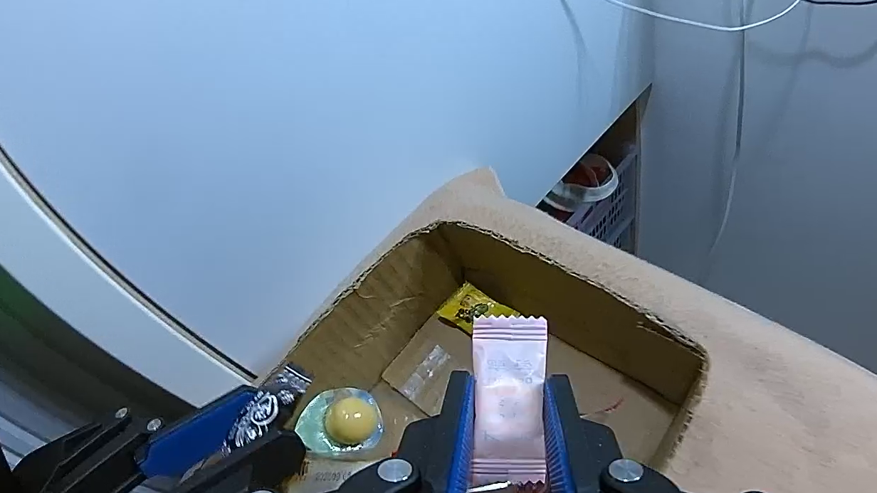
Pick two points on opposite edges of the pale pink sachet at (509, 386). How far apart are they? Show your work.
Real size ≈ 5.1 cm
Edge pixels: (508, 481), (510, 317)
Size in pixels = √((510 - 508)² + (481 - 317)²) = 164 px
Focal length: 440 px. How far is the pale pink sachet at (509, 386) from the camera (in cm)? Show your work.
Depth = focal length × real size / size in pixels = 440 × 5.1 / 164 = 13.7 cm
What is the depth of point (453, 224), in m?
0.231
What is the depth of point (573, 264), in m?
0.274
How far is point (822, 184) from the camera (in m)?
0.493
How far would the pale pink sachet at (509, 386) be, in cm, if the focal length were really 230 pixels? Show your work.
Depth = focal length × real size / size in pixels = 230 × 5.1 / 164 = 7.2 cm
